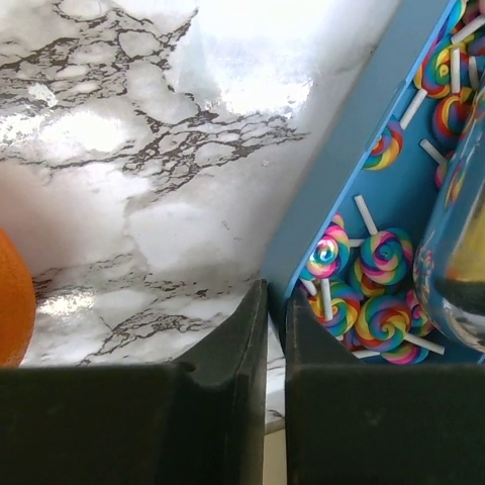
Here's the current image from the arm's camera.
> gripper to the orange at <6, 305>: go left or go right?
left
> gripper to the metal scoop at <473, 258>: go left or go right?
right
